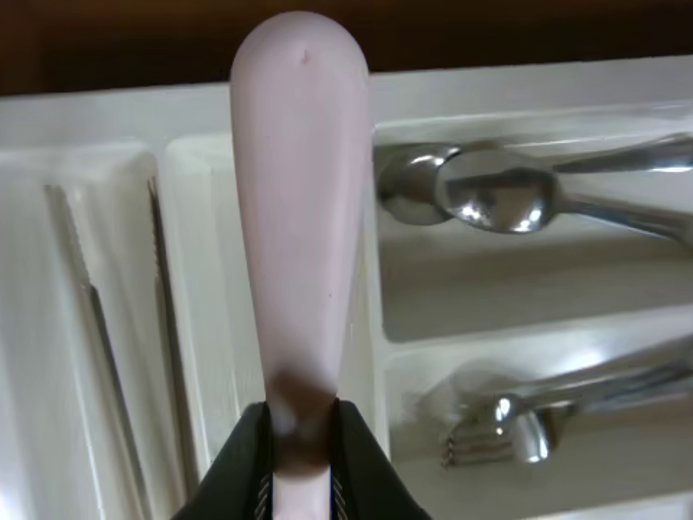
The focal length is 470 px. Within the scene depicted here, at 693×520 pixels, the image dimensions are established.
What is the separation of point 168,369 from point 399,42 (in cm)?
20.9

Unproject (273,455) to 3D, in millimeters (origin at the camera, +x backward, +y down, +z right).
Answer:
(-90, 38, -14)

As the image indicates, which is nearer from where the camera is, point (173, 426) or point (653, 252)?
point (173, 426)

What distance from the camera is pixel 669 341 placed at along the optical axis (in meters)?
0.295

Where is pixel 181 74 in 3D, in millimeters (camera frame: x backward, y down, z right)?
(-225, -92, -82)

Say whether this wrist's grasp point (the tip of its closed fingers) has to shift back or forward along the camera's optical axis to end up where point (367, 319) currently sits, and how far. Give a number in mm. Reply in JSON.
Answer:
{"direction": "forward", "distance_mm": 119}

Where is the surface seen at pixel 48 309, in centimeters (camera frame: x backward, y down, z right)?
(-22.2, 2.5, -14.9)

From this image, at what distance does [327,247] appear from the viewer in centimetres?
8.0

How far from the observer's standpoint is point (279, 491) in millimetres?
97

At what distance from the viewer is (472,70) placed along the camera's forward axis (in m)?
0.200

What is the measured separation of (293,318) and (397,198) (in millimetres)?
172

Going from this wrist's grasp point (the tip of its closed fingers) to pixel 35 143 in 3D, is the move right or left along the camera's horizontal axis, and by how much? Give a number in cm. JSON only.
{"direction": "left", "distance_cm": 11.5}

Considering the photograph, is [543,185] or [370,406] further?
[543,185]

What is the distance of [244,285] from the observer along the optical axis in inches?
9.59

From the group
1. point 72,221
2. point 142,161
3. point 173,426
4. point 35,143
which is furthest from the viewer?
point 173,426

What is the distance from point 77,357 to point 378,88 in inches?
7.87

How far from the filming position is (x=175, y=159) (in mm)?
194

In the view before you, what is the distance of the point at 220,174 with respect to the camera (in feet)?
0.762

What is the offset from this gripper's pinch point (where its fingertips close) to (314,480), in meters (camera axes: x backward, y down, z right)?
(-0.003, 0.012, 0.002)

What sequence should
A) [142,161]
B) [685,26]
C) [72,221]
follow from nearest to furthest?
1. [142,161]
2. [72,221]
3. [685,26]

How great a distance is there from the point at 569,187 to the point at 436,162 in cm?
7.6

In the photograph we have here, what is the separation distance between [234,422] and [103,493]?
8.3 centimetres

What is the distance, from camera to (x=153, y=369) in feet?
0.791

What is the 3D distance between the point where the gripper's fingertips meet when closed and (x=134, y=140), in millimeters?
144

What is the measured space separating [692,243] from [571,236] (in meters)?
0.067

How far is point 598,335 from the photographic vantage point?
0.286 metres

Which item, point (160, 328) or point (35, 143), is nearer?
point (35, 143)
